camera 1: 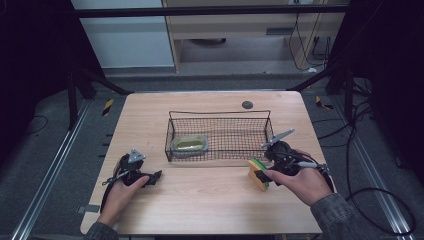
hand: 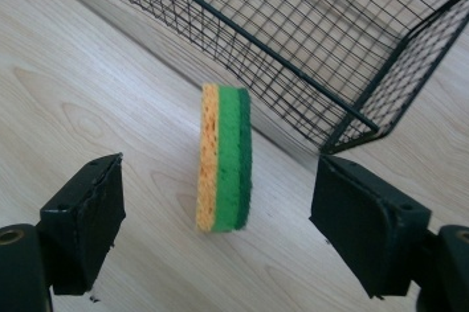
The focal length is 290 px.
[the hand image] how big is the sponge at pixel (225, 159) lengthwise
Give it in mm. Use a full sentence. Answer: The estimated length of the sponge at pixel (225, 159) is 76 millimetres.
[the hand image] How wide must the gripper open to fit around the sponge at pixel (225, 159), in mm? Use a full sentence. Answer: The true width of the sponge at pixel (225, 159) is 24 millimetres.
